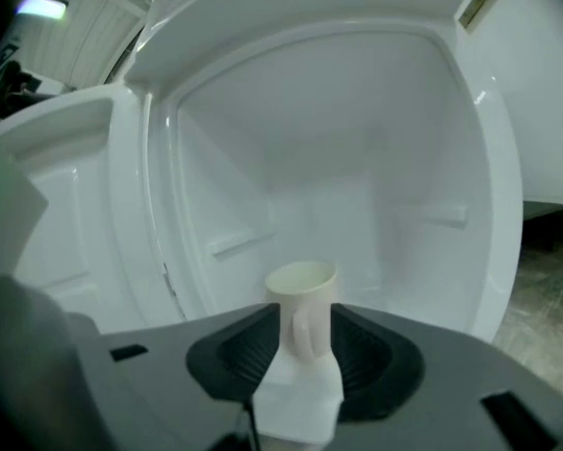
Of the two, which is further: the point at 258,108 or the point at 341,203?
the point at 341,203

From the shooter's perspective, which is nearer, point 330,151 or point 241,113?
point 241,113

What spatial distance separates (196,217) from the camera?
0.141 metres

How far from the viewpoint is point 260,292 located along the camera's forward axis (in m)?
0.216

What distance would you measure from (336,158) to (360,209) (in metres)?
0.089

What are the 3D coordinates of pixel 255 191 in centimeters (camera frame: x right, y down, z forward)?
(-4.0, -5.2, 23.9)

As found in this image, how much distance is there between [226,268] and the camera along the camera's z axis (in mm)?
166

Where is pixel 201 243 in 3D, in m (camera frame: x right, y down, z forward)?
(-0.076, 0.016, 0.142)

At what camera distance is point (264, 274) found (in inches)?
9.18

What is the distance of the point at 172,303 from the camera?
0.123 metres

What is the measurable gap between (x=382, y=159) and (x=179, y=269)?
0.284m

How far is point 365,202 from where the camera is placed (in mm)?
219

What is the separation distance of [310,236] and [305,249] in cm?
2.4

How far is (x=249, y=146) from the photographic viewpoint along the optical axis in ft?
0.750

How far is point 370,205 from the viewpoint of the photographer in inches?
8.50

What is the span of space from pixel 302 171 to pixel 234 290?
19.8 cm

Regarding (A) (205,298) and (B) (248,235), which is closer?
(A) (205,298)

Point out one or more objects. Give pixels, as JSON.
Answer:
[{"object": "cup", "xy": [301, 293]}, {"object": "open white cabinet", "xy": [403, 149]}]
